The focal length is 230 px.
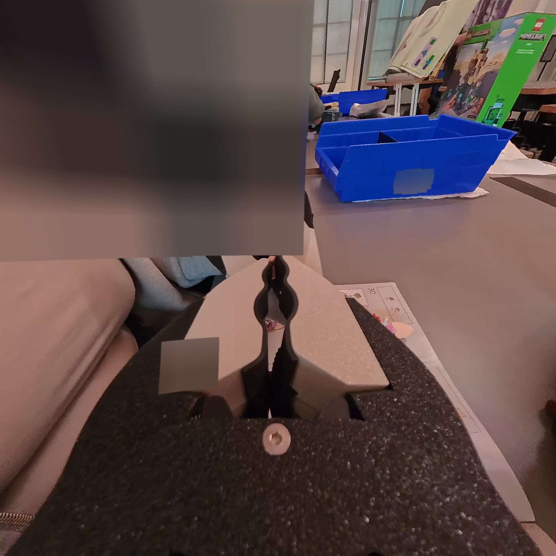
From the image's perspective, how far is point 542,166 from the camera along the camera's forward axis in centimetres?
49.4

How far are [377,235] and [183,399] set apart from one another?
1.193ft

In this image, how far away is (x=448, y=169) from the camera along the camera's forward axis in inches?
16.31

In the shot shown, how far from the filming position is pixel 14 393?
0.139 m

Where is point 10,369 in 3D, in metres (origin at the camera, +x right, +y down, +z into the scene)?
(-0.160, 0.055, 0.139)

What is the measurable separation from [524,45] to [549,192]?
1.415 ft

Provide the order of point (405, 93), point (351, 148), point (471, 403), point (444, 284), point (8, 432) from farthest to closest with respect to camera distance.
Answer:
point (405, 93), point (351, 148), point (444, 284), point (471, 403), point (8, 432)

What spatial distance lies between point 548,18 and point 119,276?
3.396 feet

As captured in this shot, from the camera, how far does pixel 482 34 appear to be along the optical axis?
24.96 inches

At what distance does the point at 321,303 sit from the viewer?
92mm

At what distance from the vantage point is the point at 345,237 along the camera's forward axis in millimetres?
360

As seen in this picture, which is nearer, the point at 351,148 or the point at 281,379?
the point at 281,379

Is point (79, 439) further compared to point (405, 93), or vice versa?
point (405, 93)

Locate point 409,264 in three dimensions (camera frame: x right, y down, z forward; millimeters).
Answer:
(170, -17, 302)

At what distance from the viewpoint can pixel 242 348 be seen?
0.241ft

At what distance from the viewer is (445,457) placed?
5.0 cm

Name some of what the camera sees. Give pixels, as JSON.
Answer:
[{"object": "blue bin", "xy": [406, 162]}]

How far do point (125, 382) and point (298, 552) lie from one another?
55mm
